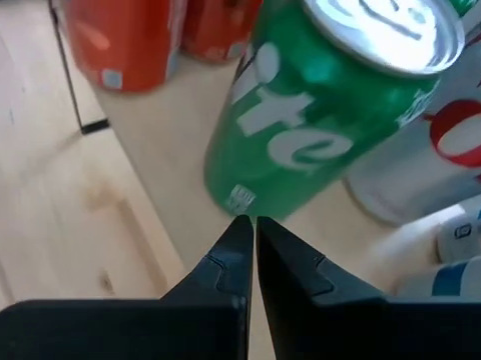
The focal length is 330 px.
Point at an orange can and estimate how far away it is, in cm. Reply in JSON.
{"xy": [123, 31], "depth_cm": 15.6}
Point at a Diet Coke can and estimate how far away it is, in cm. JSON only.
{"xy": [477, 144], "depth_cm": 13.7}
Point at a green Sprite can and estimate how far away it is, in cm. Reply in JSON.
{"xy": [344, 63], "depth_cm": 8.8}
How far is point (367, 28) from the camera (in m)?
0.089
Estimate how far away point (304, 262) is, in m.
0.073
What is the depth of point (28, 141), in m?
0.324
